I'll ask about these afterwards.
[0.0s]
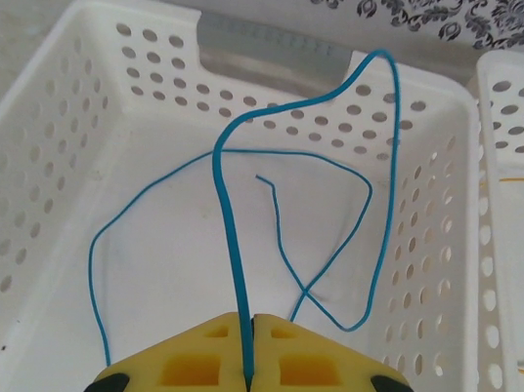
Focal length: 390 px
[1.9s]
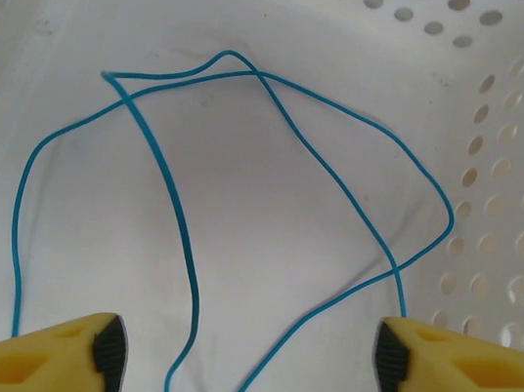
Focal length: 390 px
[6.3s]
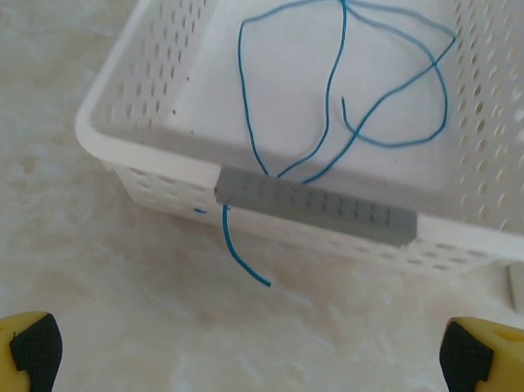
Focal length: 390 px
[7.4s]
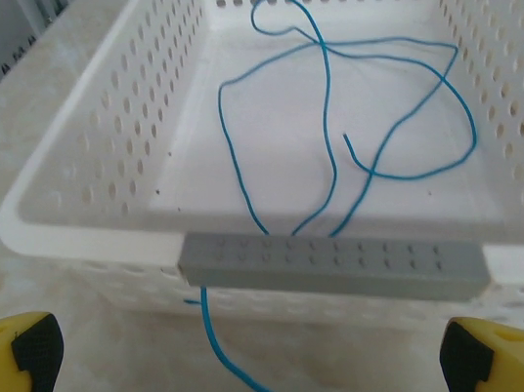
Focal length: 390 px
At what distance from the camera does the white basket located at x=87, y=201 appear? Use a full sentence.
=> The estimated depth of the white basket located at x=87, y=201 from the camera is 16.1 cm.
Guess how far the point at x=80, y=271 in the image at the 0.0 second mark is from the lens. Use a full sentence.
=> The picture puts the point at x=80, y=271 in the image at the 0.0 second mark at a depth of 21.3 cm.
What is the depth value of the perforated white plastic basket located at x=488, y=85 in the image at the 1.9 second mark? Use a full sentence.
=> The perforated white plastic basket located at x=488, y=85 in the image at the 1.9 second mark sits 16.7 cm from the camera.
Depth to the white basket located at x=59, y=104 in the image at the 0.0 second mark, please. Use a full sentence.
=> The camera depth at the white basket located at x=59, y=104 in the image at the 0.0 second mark is 19.5 cm.
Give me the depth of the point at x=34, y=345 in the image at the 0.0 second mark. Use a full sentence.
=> The point at x=34, y=345 in the image at the 0.0 second mark has a depth from the camera of 19.5 cm.
